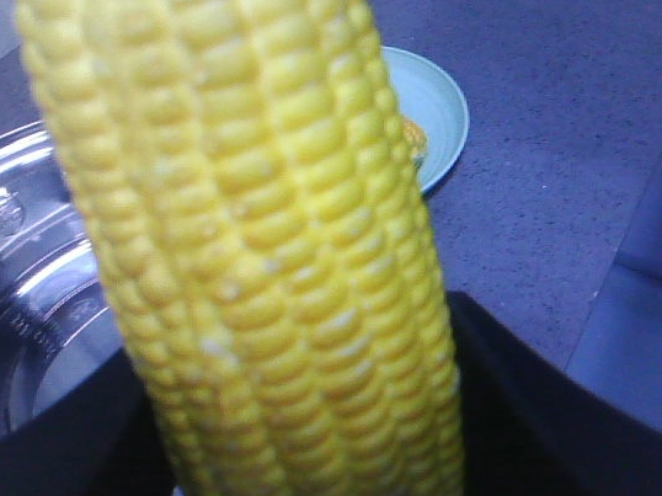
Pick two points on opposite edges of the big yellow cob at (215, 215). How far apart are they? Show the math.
Physical size ≈ 4.7 cm
Edge pixels: (95, 254), (415, 151)
Size in the image = √((415 - 95)² + (254 - 151)²) = 336 px
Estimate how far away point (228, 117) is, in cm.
7.1
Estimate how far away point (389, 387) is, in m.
0.085
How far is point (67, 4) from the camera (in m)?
0.069
